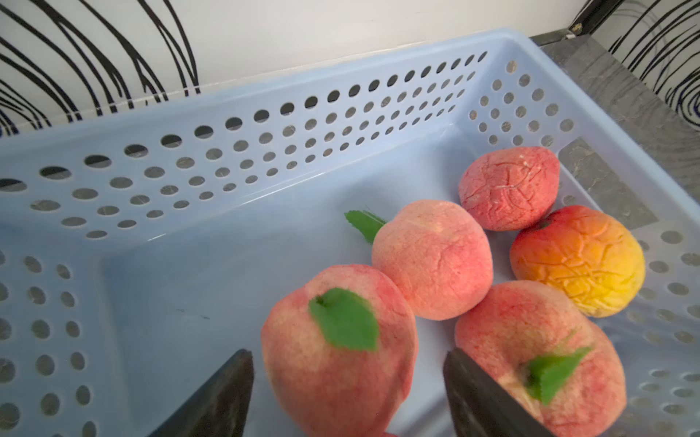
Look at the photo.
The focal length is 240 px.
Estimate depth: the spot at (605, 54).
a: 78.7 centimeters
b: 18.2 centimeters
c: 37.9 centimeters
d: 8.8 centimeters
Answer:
c
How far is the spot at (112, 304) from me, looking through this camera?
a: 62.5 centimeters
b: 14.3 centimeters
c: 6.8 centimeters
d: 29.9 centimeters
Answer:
b
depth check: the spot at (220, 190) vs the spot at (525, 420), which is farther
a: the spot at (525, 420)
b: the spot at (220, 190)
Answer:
b
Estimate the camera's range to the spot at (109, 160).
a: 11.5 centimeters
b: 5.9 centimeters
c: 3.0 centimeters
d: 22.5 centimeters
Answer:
a
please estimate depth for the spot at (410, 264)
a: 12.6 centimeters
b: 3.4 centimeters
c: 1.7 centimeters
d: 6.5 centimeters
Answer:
a
